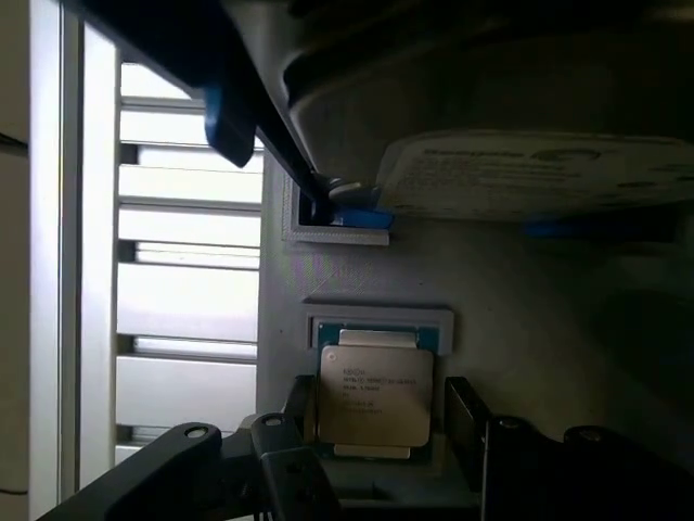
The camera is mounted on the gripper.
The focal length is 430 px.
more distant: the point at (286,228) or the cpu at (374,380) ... The cpu at (374,380).
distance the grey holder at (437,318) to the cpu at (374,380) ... 0.032 m.
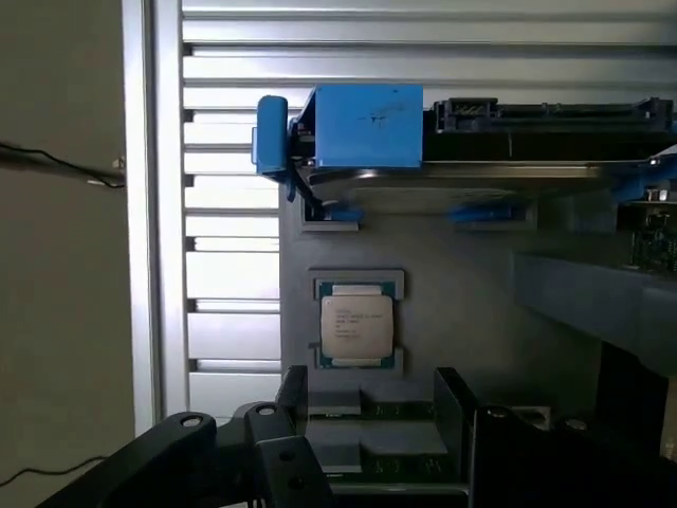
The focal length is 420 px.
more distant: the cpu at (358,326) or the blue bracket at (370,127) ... The cpu.
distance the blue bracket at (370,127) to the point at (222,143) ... 0.180 m.
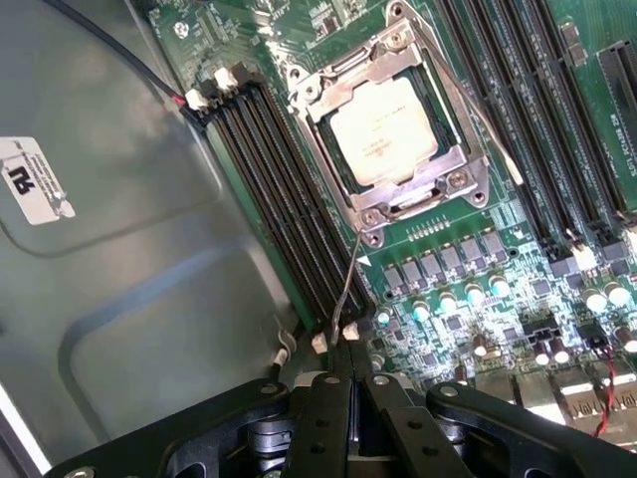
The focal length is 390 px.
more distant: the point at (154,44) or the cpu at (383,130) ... The point at (154,44).
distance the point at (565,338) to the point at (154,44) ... 0.269 m.
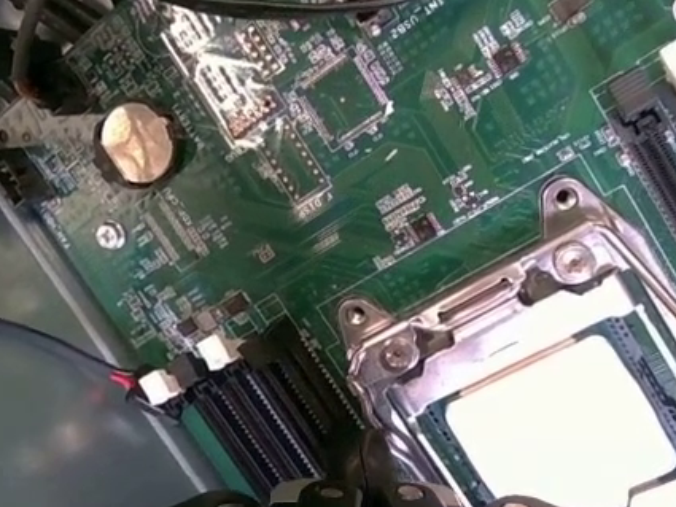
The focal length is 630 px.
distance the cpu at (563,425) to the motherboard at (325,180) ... 0.081 m.
